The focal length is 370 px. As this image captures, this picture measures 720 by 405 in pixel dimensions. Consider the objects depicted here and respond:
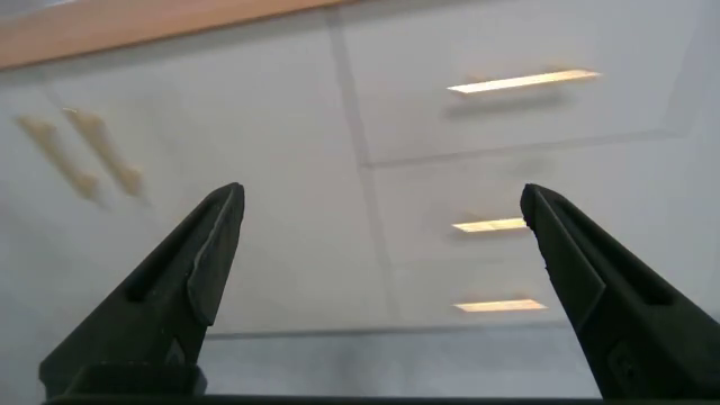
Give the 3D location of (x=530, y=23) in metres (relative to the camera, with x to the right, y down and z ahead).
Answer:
(0.179, -0.185, 0.379)

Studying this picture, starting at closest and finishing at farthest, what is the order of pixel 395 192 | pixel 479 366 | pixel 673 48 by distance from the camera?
pixel 673 48
pixel 395 192
pixel 479 366

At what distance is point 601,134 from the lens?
0.45 meters

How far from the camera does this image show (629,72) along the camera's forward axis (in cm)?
40.4

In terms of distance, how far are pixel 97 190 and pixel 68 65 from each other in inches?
8.37

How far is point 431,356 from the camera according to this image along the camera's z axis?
0.85 meters

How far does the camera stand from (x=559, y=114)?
0.44 m

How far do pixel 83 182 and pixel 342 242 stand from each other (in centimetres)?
41.3

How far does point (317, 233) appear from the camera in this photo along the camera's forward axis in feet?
1.97

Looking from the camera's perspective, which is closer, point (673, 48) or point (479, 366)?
point (673, 48)

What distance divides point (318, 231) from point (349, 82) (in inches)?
9.97

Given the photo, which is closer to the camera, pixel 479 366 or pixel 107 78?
pixel 107 78

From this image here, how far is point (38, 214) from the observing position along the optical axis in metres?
0.62

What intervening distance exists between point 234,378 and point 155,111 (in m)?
0.67

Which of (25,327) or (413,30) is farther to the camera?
(25,327)

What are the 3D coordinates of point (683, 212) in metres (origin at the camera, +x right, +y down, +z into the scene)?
(0.460, 0.015, 0.517)

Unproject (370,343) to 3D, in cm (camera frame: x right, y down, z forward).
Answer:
(2.7, 30.3, 78.6)

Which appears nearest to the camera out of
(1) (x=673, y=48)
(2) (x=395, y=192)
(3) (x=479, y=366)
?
(1) (x=673, y=48)

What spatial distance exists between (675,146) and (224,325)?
2.738ft

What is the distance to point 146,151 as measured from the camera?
0.52 metres

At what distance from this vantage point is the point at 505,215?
53.9cm

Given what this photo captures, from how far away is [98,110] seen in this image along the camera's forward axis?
483 mm

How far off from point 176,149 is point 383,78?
30.4 centimetres
